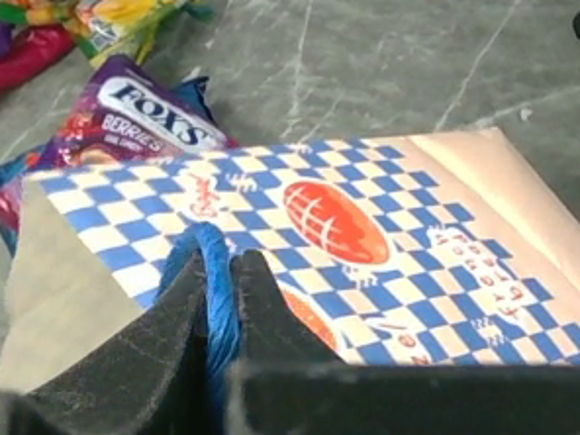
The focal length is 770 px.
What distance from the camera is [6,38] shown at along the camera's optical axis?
2.039ft

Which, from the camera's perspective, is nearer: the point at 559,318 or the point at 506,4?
the point at 559,318

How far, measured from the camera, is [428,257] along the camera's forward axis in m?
0.29

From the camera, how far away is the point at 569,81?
570mm

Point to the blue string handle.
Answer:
(206,240)

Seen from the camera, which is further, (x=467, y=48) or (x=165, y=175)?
(x=467, y=48)

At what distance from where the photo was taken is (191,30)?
2.111 ft

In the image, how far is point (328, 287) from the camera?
0.26 metres

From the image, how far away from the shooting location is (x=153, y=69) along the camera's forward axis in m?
0.63

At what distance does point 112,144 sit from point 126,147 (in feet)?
0.04

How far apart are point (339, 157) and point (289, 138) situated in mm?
263

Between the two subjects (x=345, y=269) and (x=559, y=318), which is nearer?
(x=345, y=269)

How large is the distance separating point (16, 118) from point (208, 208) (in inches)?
16.55

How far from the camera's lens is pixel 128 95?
527 mm

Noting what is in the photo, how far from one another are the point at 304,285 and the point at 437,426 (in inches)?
8.63

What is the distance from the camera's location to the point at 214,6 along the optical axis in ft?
2.13

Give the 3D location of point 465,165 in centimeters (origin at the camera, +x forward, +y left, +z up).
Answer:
(37.1, -8.4, 2.5)

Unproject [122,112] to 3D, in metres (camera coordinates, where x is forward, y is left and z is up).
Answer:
(0.516, 0.114, 0.071)
